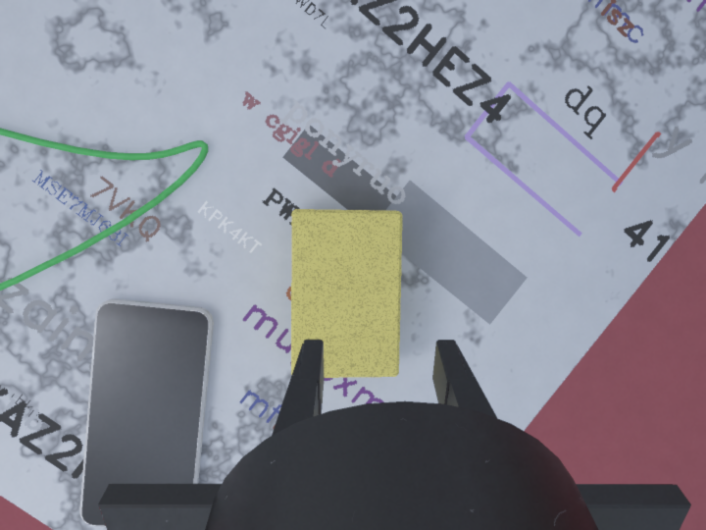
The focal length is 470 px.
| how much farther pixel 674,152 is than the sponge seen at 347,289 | 5 centimetres |
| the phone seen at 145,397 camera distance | 32 centimetres |
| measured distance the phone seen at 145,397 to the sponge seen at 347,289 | 16 centimetres |
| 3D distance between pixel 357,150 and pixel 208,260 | 13 centimetres |
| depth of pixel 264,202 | 32 centimetres |
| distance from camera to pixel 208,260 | 32 centimetres |
